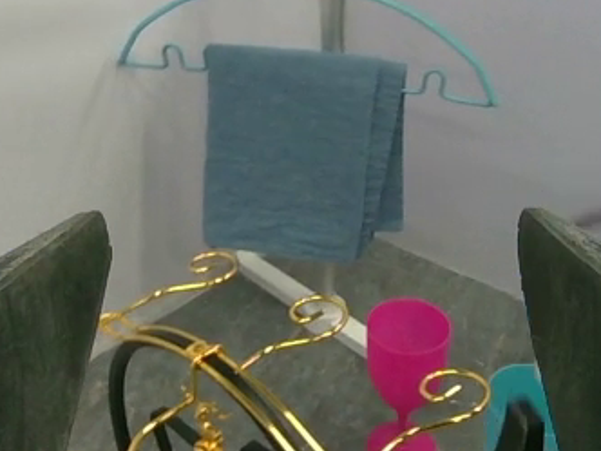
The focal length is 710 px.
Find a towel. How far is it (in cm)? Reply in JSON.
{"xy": [303, 133], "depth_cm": 75.7}
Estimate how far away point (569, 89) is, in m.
0.90
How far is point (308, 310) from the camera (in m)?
0.93
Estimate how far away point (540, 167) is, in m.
0.96
